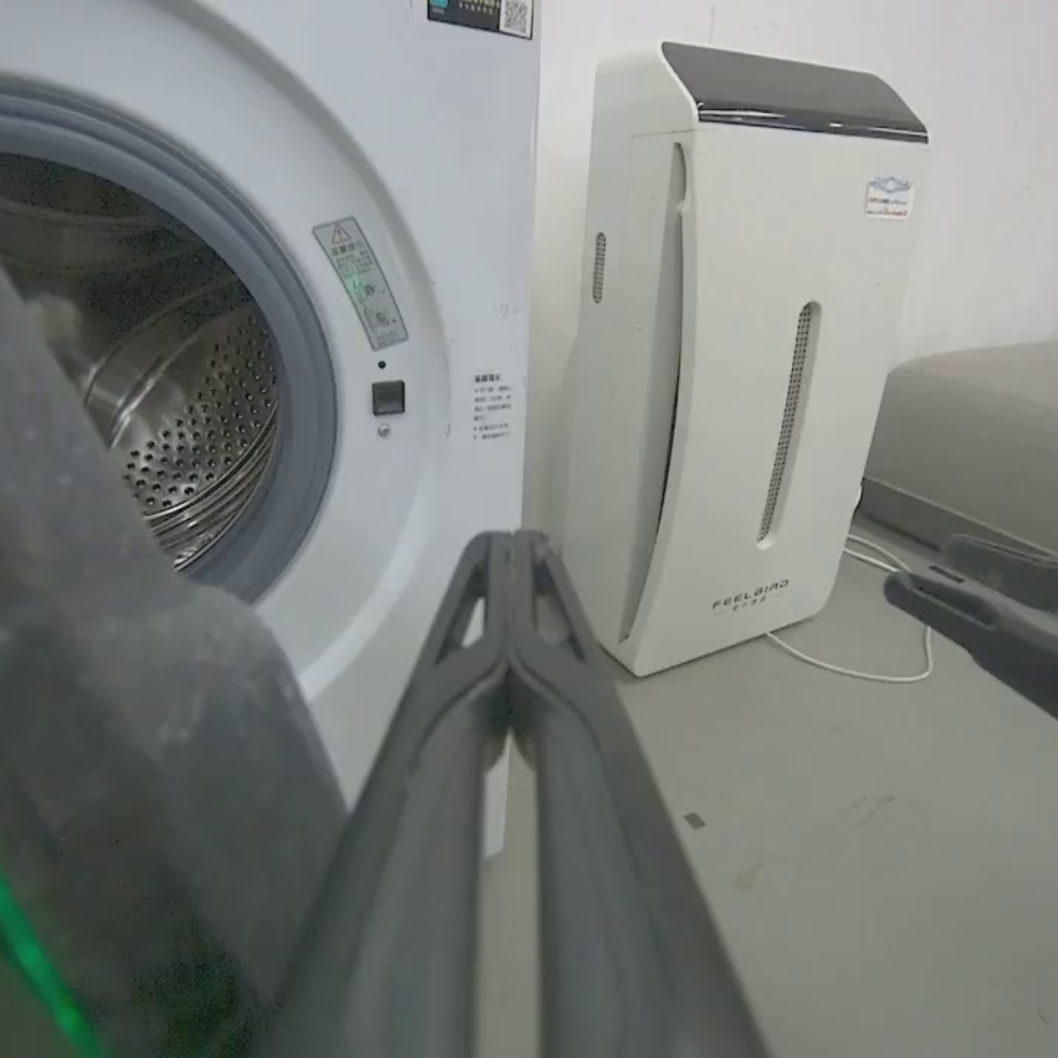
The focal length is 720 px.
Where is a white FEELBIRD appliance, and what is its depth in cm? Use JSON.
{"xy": [756, 152], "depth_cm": 72.3}
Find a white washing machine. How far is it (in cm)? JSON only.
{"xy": [259, 149], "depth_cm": 38.3}
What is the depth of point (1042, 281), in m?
1.52
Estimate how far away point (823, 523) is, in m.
1.00
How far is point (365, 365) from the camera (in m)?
0.46
